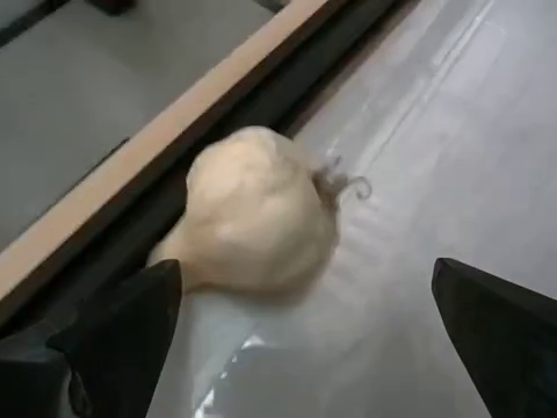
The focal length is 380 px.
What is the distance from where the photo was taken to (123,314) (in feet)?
0.243

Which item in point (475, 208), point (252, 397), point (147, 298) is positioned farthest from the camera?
point (475, 208)

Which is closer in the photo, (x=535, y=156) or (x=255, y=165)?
(x=255, y=165)

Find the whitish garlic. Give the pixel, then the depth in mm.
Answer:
(251, 215), 88 mm

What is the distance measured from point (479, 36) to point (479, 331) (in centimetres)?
15.6

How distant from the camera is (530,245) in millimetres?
137

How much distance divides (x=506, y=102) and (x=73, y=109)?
1.263 meters

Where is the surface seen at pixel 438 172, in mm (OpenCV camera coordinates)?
(63, -14, 148)

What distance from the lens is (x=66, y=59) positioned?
123.5 cm

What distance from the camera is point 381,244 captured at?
134 mm

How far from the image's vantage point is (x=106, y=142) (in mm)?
1115

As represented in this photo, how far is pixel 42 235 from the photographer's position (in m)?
0.119

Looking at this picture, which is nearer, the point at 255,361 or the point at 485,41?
the point at 255,361

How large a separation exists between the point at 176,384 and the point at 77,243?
0.053 metres

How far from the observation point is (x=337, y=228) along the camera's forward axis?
5.37 inches

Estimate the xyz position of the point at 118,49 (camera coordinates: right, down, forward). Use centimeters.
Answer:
(-54.2, -54.2, 126.5)

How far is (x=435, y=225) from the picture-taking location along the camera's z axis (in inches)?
5.45

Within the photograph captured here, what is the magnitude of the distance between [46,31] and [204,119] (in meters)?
1.501
